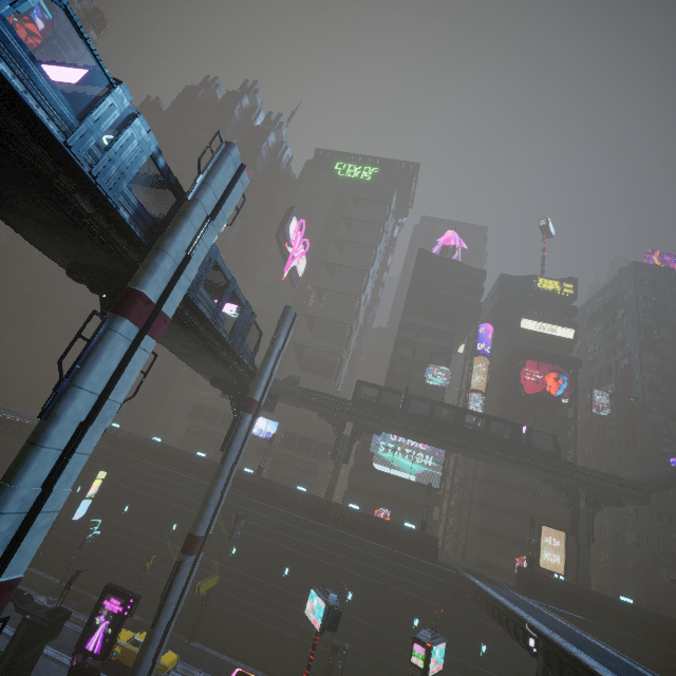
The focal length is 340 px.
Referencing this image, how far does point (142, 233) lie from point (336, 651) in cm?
3191

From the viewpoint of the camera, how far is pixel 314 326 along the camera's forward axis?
198ft

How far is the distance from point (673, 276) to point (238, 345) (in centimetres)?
7048

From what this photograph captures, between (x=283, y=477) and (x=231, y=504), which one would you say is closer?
(x=231, y=504)

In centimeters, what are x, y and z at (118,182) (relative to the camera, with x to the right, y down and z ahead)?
(-727, -517, 1122)

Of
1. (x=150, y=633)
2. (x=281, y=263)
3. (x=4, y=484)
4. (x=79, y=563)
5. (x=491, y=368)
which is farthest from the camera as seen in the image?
(x=281, y=263)

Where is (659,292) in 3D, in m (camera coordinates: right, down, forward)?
(51.56, -7.37, 54.19)

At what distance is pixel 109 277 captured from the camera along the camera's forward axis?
43.0ft

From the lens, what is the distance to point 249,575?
31656 mm

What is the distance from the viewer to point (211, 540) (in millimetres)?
33188

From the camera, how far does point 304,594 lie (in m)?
30.9

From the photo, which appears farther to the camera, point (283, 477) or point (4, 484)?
point (283, 477)

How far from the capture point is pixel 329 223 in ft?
229

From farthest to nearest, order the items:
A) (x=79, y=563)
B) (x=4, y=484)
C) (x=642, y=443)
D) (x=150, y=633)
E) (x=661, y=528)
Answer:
(x=642, y=443)
(x=661, y=528)
(x=79, y=563)
(x=150, y=633)
(x=4, y=484)

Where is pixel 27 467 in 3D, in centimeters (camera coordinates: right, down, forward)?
(-871, 364, 950)

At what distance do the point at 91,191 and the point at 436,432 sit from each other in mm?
35437

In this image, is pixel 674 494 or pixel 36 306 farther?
pixel 36 306

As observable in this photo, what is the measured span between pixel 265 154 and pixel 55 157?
7759cm

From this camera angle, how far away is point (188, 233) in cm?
1346

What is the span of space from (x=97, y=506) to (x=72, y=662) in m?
18.8

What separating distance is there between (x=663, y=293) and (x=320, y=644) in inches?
2678

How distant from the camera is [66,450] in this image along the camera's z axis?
10.5 meters

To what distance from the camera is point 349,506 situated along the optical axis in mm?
35469
